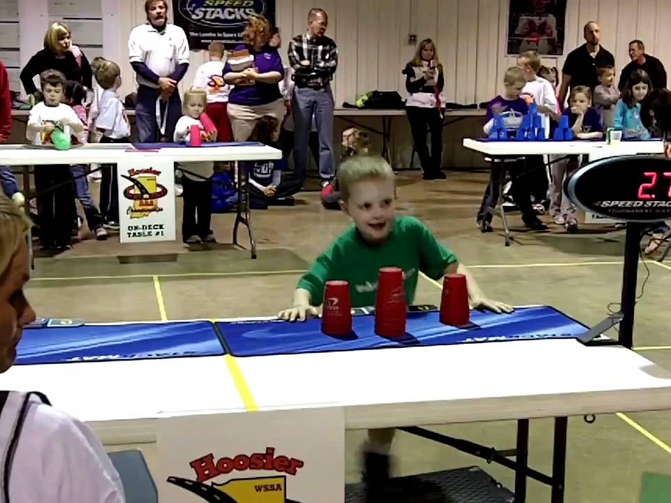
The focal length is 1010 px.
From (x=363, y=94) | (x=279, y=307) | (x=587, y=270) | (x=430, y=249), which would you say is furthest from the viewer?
(x=363, y=94)

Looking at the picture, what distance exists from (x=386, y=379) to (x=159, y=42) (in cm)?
683

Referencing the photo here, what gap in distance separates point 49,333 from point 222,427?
2.90 ft

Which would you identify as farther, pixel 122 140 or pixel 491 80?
pixel 491 80

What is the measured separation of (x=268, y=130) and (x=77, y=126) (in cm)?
282

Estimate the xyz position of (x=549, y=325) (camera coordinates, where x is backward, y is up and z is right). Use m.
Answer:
(-2.71, -0.20, 0.57)

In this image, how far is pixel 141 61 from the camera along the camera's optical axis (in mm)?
8545

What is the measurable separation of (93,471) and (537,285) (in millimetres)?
5343

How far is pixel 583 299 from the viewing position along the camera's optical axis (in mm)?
5935

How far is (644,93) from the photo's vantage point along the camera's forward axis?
8384mm

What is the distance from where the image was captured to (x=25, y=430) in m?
1.15

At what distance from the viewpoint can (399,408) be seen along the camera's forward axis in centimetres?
205

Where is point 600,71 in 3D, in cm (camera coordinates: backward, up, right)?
(-1040, 186, 274)

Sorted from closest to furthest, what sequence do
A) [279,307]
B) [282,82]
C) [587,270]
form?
1. [279,307]
2. [587,270]
3. [282,82]

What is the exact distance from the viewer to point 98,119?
8592 mm

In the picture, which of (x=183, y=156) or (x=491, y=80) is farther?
(x=491, y=80)

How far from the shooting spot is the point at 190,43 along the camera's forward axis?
12.4 metres

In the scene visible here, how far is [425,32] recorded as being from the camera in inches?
518

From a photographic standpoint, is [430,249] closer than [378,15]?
Yes

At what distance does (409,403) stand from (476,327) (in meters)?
0.66

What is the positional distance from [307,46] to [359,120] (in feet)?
9.65

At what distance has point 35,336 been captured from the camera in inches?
101

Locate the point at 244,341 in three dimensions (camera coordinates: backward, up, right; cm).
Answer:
(-250, -22, -23)
